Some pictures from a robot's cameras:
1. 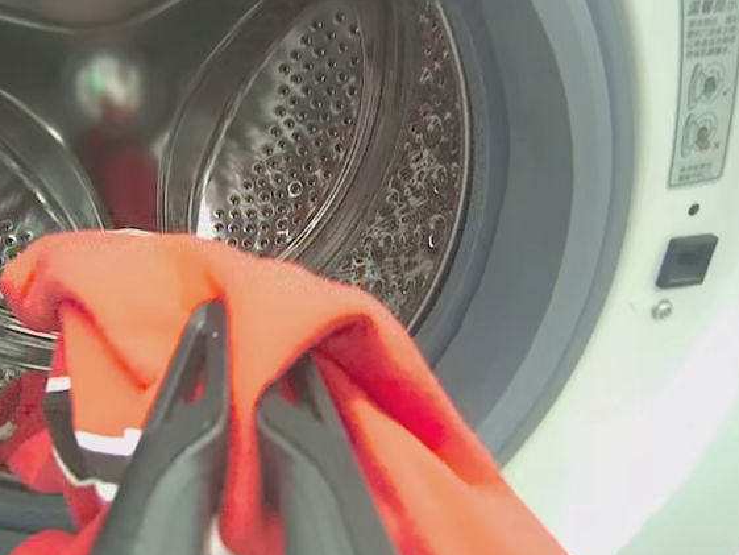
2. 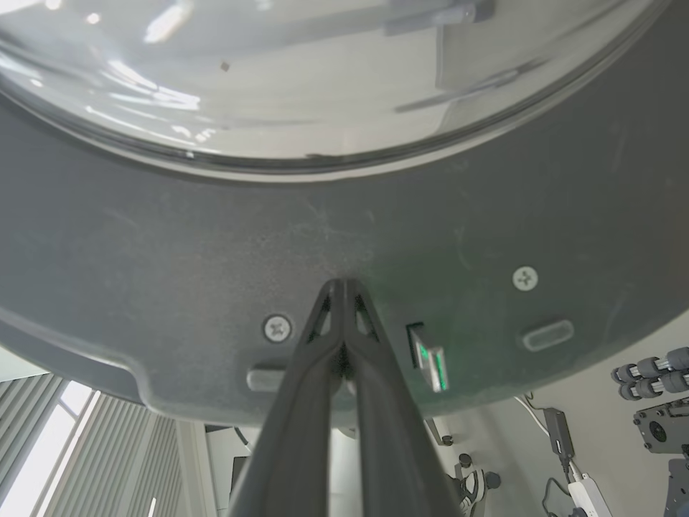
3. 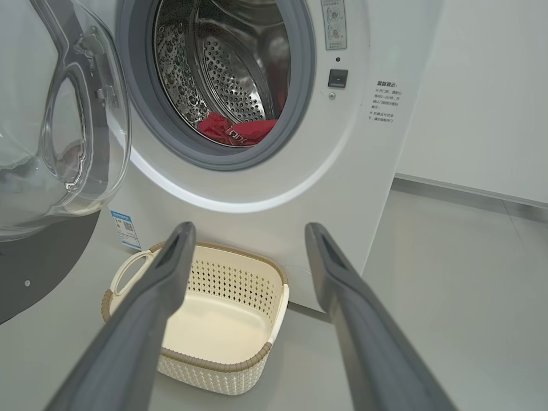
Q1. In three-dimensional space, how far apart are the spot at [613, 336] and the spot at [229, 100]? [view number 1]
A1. Roughly 0.324 meters.

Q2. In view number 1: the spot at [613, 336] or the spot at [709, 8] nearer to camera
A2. The spot at [709, 8], by the look of it.

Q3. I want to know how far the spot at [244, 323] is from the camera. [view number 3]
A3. The spot at [244, 323] sits about 0.546 meters away.

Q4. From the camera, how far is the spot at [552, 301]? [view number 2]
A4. About 0.111 meters.

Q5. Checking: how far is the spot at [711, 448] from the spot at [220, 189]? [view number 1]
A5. I'd say 0.355 meters.

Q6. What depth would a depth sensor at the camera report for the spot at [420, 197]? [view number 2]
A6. That's 0.113 meters.

